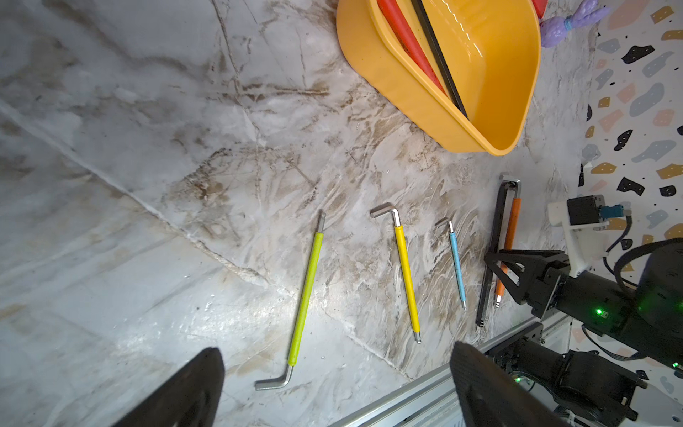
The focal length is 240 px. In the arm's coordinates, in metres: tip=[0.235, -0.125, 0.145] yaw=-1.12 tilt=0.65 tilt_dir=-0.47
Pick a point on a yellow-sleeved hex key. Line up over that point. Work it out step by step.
Yellow-sleeved hex key: pixel (385, 208)
Spot straight below the gripper: (258, 271)
Offset right in the picture: about 0.138 m
Offset up in the picture: about 0.049 m
Picture right, in the arm's axes = (cos(yaw), sin(yaw)) = (cos(-1.12), sin(-1.12)) = (0.436, -0.900)
Picture up, in the arm's axes = (-sin(yaw), cos(yaw)) = (0.900, 0.436)
Move = offset right * picture right + offset up * picture up = 0.138 * (0.436, -0.900) + 0.049 * (0.900, 0.436) = (0.104, -0.103) m
Goal = tip + move = (0.235, -0.125) + (0.104, -0.103) = (0.339, -0.228) m
Length of the move = sqrt(0.104^2 + (-0.103)^2) = 0.146 m
Already lined up (within 0.02 m)? 0.146 >= 0.02, so no
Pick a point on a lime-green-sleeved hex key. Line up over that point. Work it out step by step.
Lime-green-sleeved hex key: pixel (266, 384)
Spot straight below the gripper: (258, 271)
Offset right in the picture: about 0.005 m
Offset up in the picture: about -0.101 m
Picture right, in the arm's axes = (cos(yaw), sin(yaw)) = (cos(-1.12), sin(-1.12)) = (0.436, -0.900)
Picture up, in the arm's axes = (-sin(yaw), cos(yaw)) = (0.900, 0.436)
Move = offset right * picture right + offset up * picture up = 0.005 * (0.436, -0.900) + (-0.101) * (0.900, 0.436) = (-0.089, -0.049) m
Goal = tip + move = (0.235, -0.125) + (-0.089, -0.049) = (0.146, -0.174) m
Length of the move = sqrt((-0.089)^2 + (-0.049)^2) = 0.102 m
Already lined up (within 0.02 m)? 0.102 >= 0.02, so no
